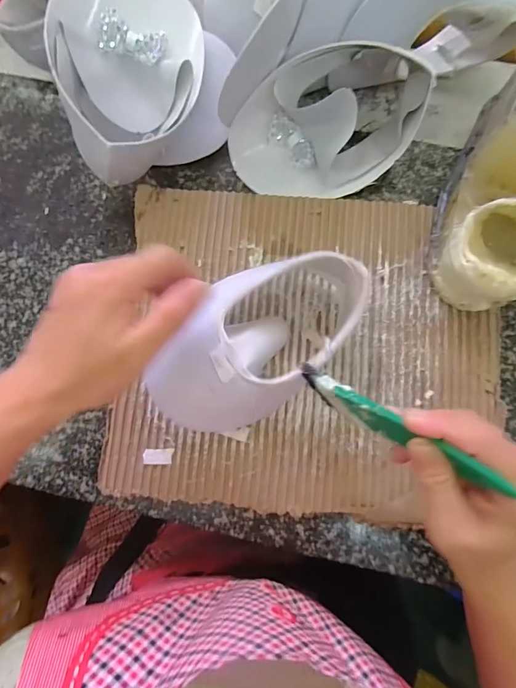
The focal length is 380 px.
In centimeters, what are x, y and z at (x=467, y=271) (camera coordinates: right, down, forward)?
(15.8, -5.5, 28.4)

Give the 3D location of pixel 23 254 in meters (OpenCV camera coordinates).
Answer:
(-0.222, -0.085, 0.356)

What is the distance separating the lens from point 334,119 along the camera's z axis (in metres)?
0.31

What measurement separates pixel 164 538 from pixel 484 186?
1.455ft

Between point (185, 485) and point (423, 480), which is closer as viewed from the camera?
point (423, 480)

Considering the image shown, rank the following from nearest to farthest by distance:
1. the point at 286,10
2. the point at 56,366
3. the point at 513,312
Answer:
1. the point at 56,366
2. the point at 286,10
3. the point at 513,312

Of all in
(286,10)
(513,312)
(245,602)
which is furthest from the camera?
(513,312)

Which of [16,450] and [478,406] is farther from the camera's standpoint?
[478,406]

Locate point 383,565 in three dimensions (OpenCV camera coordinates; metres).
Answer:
(0.101, 0.178, 0.302)

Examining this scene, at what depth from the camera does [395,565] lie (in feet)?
0.99

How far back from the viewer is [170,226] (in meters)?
0.35

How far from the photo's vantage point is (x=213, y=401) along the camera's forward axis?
0.30 m

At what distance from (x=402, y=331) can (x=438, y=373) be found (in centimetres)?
4.6

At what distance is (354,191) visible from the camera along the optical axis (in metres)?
0.34

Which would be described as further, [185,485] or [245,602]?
[185,485]

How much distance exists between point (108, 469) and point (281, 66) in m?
0.36

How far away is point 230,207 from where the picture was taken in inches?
13.70

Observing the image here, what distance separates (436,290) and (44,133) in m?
0.41

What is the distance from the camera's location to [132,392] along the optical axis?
32.6cm

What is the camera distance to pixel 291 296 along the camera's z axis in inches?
13.10

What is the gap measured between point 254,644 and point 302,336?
8.42 inches

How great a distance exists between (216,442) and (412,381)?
173 mm

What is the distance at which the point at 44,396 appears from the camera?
19.2cm
